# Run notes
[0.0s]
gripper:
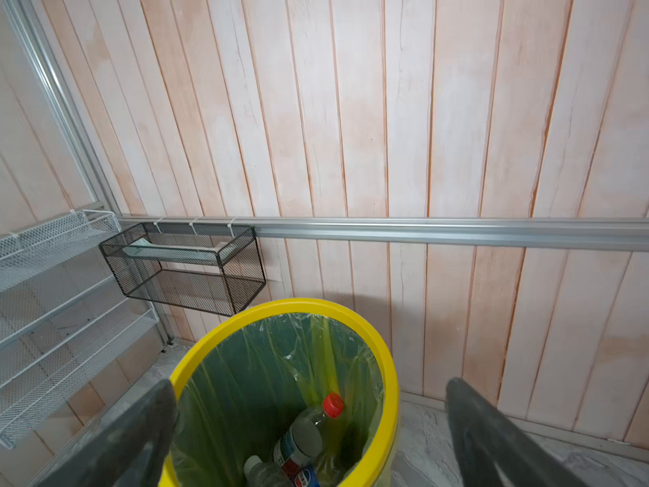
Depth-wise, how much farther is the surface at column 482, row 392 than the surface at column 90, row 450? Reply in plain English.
Around 516 mm, I think.
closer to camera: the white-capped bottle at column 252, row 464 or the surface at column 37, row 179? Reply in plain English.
It's the white-capped bottle at column 252, row 464.
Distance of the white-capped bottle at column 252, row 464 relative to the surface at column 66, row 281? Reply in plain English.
Around 570 mm.
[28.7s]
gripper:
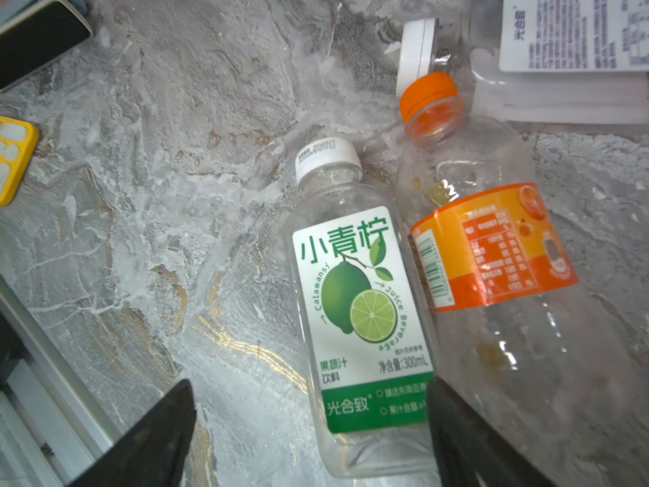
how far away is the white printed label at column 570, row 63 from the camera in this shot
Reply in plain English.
It's roughly 137 mm from the lens.
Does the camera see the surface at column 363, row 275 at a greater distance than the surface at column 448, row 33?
No
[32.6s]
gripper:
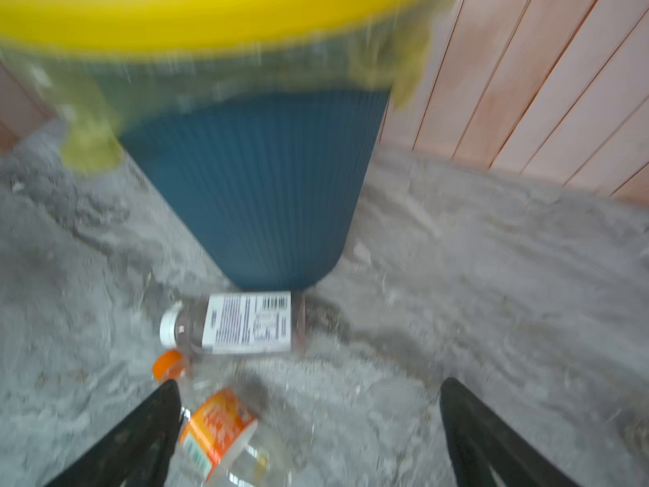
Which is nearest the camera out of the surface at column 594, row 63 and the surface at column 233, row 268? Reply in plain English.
That would be the surface at column 233, row 268.
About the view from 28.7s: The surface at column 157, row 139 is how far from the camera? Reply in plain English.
Depth: 234 mm.
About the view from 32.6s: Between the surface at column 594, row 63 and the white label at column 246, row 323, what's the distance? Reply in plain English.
Roughly 529 mm in a straight line.
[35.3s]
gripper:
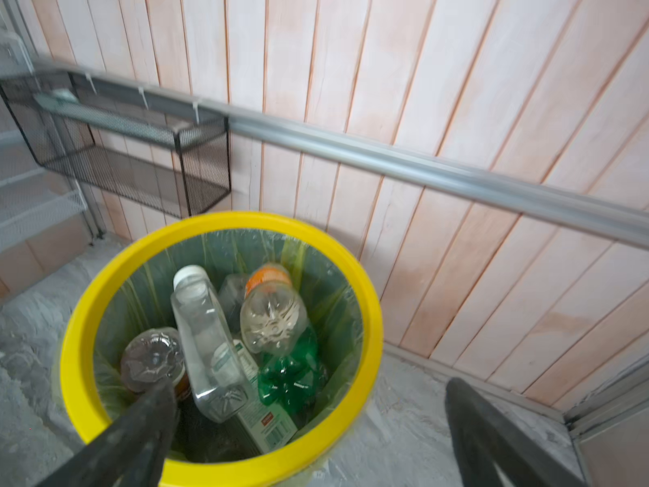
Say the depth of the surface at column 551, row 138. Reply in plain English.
Its depth is about 359 mm.
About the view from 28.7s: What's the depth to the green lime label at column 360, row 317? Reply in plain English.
It's 134 mm away.
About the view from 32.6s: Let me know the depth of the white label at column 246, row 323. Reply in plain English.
It's roughly 291 mm from the lens.
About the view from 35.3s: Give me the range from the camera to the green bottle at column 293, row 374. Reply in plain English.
Somewhere near 278 mm.
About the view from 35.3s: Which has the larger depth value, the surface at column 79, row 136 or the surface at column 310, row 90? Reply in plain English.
The surface at column 79, row 136 is further.
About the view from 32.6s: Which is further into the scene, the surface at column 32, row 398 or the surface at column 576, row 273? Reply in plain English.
Farther: the surface at column 576, row 273
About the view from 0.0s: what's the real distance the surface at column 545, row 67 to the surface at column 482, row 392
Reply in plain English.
It comes to 536 mm.
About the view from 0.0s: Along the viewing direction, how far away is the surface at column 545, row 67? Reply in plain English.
It's about 346 mm away.
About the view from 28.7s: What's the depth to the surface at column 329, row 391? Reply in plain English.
It's 129 mm away.
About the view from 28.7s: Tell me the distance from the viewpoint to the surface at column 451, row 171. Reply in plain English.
Roughly 131 mm.
